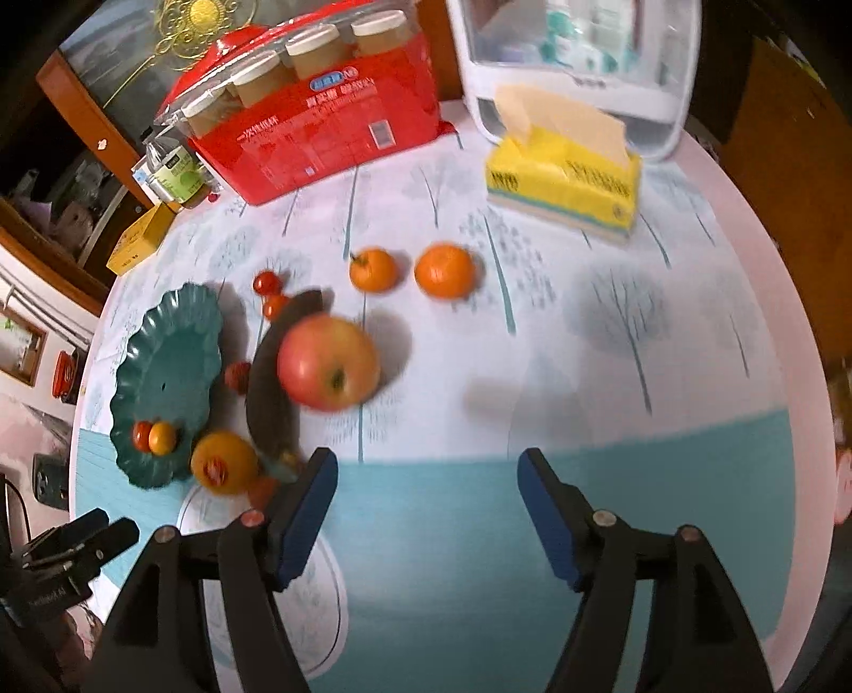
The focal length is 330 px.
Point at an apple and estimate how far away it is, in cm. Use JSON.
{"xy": [329, 363], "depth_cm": 18.8}
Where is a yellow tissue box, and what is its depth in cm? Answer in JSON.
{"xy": [564, 180], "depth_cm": 21.3}
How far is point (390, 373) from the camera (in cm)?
23.8
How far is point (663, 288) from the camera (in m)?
0.21
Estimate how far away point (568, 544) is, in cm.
6.8
